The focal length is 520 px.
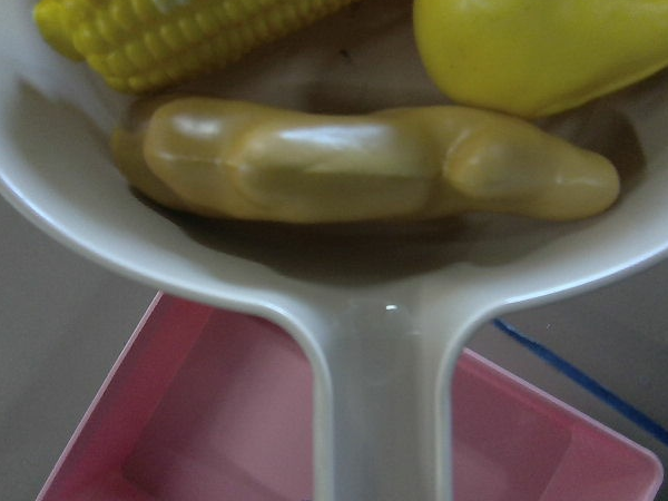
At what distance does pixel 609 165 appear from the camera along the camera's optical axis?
133mm

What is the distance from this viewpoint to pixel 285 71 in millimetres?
164

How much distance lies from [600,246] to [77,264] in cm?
42.6

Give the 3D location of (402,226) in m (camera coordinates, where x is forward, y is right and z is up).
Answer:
(0.157, 0.021, 0.007)

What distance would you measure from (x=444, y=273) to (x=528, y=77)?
52mm

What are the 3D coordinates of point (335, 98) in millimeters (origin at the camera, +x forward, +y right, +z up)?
(164, 1, 48)

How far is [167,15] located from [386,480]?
0.12 meters

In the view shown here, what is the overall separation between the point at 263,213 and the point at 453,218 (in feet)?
0.20

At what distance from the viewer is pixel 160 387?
407 millimetres

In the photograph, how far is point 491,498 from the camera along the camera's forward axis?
39.4 cm

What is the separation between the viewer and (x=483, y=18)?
0.393 ft

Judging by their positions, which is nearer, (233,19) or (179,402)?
(233,19)

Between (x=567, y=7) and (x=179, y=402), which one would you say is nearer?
(x=567, y=7)

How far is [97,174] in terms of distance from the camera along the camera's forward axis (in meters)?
0.14

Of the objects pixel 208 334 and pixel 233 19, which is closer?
pixel 233 19

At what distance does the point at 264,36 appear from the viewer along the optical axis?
0.14 m

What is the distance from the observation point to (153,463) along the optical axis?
41.5 cm

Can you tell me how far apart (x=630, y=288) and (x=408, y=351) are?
366 millimetres

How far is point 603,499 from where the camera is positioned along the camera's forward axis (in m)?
0.34

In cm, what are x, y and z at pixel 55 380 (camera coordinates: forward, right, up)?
(43.1, -23.3, -10.8)

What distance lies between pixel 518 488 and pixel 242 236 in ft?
1.15
